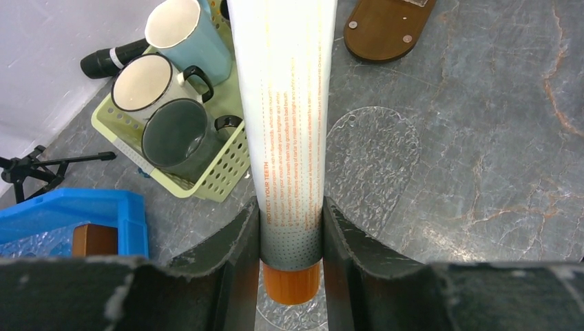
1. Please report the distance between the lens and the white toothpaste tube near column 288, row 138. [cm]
It's roughly 11.4 centimetres from the lens.
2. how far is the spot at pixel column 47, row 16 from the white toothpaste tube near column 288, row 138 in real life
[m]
Around 0.557 metres.
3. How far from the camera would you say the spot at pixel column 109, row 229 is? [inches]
The depth is 14.6 inches.
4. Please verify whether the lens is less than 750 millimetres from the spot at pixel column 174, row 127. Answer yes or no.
Yes.
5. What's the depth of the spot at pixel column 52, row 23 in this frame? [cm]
About 46.5 centimetres.
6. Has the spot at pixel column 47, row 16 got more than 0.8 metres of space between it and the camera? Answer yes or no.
No.
